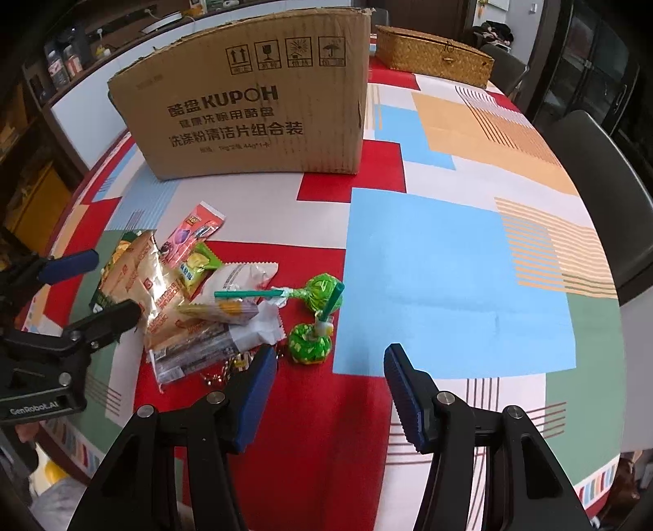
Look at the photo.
1. Say whether the spot at pixel (x=377, y=298) is located less than 10 inches from the camera that shot this.
yes
2. What's the depth to the spot at pixel (x=495, y=339)? (Unit: inches) Digits only.
6
3. From the spot at pixel (x=377, y=298), how far is the spot at pixel (x=290, y=391)? (Unit: inches) Digits only.
3
4. What's the z-distance of the spot at pixel (x=458, y=366) from the camera? (Unit: inches) Digits only.
6
5. what depth is the spot at pixel (x=290, y=391) at
(Unit: inches) Digits only.
6
6. If I'm looking through this camera, how far away is the spot at pixel (x=319, y=498)? (Unit: inches) Digits only.
4
7. does the camera sit more than 5 inches from the spot at pixel (x=438, y=164)
yes
